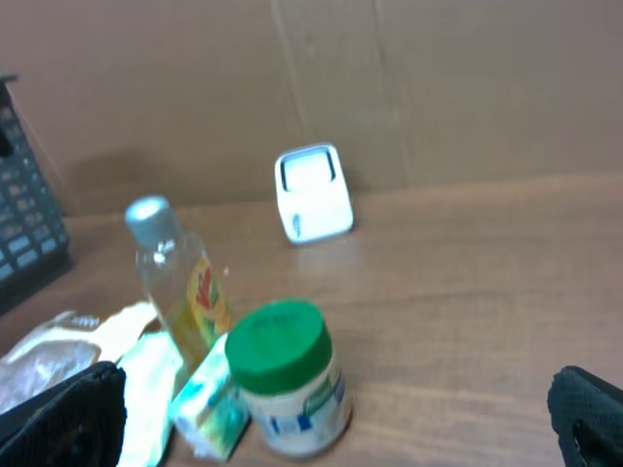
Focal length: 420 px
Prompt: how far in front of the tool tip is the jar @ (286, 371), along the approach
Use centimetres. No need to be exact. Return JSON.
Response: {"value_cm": 12}

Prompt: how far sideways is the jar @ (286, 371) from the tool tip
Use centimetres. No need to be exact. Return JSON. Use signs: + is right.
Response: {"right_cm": -4}

